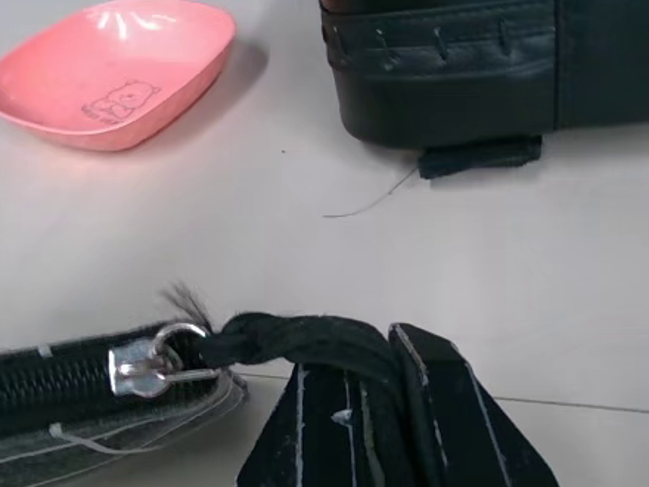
Is the silver zipper slider at pixel [148, 365] more distant from the camera than 20 centimetres?
No.
Is the surface at [424, 449] more distant from the camera than 10 centimetres?
No.
Is the surface at [87, 24] more distant from the camera than 80 centimetres?
No.
Is the surface at [62, 42] more distant from the camera than 20 centimetres?
Yes.
